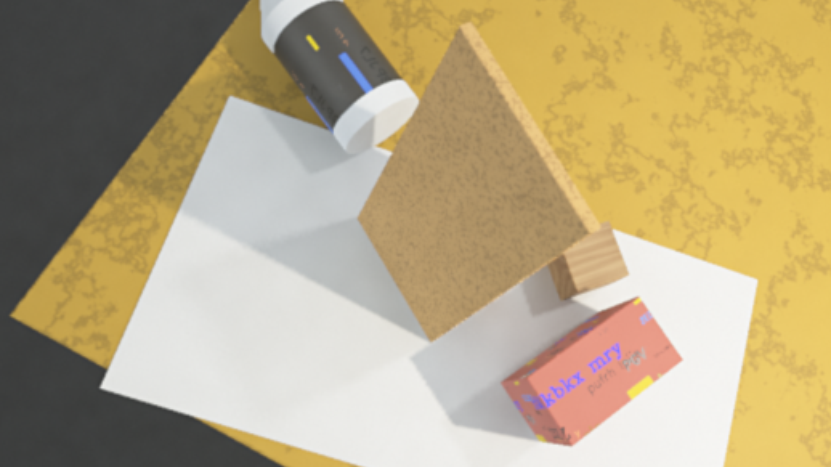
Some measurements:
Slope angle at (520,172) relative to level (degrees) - 79°
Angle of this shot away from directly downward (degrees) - 15°
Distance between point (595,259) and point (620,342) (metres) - 0.071 metres
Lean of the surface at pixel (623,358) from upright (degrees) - 90°
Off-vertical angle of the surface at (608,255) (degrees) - 90°
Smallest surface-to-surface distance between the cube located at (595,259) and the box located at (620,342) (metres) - 0.016 metres
